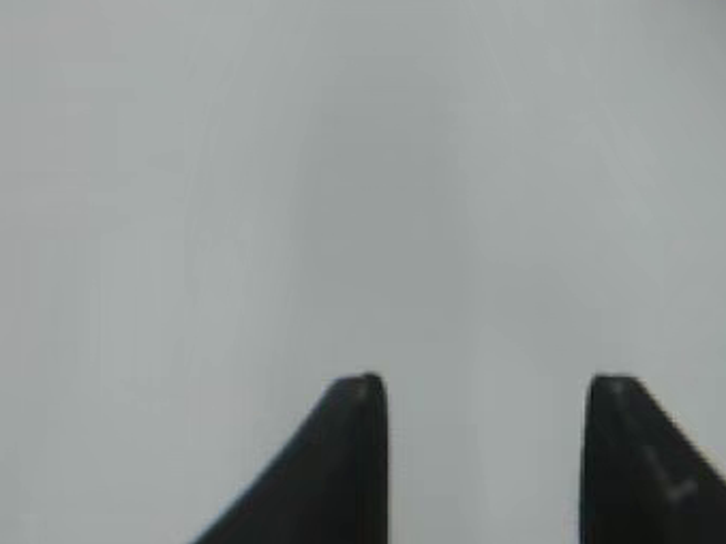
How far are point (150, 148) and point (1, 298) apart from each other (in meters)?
0.078

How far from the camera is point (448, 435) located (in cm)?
32.2

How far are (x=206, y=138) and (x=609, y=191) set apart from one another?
15.5cm

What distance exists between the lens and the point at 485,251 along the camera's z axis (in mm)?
361

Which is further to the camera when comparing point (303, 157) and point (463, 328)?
point (303, 157)

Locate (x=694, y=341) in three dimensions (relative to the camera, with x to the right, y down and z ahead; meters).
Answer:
(0.105, 0.022, 0.330)

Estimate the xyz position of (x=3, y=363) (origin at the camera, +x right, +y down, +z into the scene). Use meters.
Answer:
(-0.115, 0.028, 0.358)

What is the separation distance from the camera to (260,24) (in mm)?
448

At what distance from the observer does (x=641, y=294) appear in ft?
1.127

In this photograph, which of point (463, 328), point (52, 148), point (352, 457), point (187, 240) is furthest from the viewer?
point (52, 148)

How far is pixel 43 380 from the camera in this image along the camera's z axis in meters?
0.352

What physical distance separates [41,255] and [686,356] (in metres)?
0.223

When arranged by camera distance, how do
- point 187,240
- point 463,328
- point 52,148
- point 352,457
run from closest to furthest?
1. point 352,457
2. point 463,328
3. point 187,240
4. point 52,148

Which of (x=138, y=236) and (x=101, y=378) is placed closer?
(x=101, y=378)

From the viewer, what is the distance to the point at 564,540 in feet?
0.981

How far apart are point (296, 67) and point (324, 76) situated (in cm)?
1.3

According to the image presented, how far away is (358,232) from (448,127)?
0.060 metres

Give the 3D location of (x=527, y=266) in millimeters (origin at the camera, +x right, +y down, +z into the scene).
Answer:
(56, -2, 355)

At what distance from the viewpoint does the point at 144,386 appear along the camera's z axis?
0.346 meters

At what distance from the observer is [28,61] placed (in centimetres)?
44.8

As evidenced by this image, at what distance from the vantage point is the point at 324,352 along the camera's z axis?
345 mm

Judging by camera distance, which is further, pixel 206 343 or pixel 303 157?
pixel 303 157

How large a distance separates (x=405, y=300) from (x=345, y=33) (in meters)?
0.141
